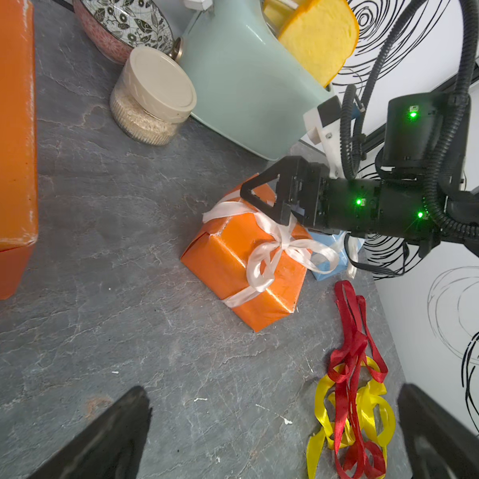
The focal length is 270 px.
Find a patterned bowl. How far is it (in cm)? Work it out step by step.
Pixel: (121, 24)
Edges: (86, 32), (171, 32)
Span in the image = 171 - 86 = 85 px
Real span ≈ 10.9 cm
Depth = focal length · real span / span in the image = 270 · 10.9 / 85 = 34.6 cm
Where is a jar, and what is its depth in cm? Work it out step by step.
Pixel: (153, 98)
Edges: (128, 135), (173, 61)
Span in the image = √((173 - 128)² + (135 - 61)²) = 87 px
Real span ≈ 9.9 cm
Depth = focal length · real span / span in the image = 270 · 9.9 / 87 = 30.7 cm
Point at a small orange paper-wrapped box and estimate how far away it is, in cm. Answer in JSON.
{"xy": [217, 255], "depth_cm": 29.8}
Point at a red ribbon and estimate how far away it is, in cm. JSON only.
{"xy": [350, 355], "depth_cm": 47.6}
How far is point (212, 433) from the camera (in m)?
0.28
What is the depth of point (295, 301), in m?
0.33
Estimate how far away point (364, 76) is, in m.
0.59
